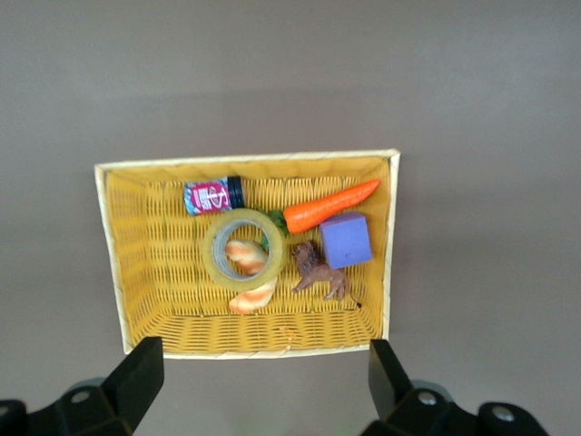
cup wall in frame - false
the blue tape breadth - not visible
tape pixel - (x=211, y=252)
